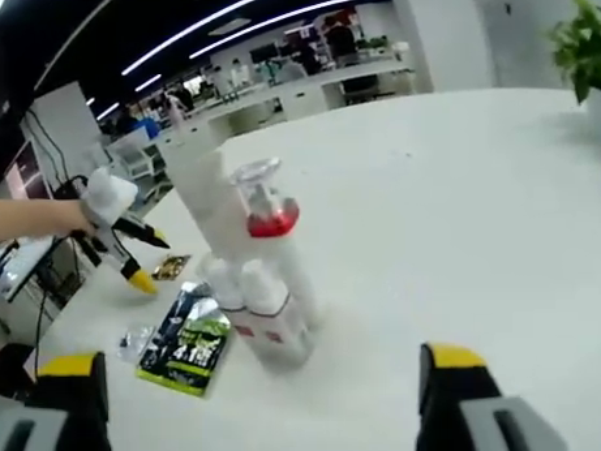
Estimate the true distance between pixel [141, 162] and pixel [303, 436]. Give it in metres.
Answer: Around 3.61 meters.
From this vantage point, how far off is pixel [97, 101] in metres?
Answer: Around 3.74 meters.
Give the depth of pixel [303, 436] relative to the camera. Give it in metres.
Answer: Around 0.17 meters.
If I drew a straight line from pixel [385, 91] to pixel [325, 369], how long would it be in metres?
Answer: Around 3.76 meters.
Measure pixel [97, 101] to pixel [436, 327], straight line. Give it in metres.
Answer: Around 5.82 meters.
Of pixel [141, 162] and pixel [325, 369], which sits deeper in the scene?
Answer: Pixel [141, 162].
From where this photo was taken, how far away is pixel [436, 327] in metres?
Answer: Around 0.22 meters.
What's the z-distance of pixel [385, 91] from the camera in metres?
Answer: Around 3.25 meters.
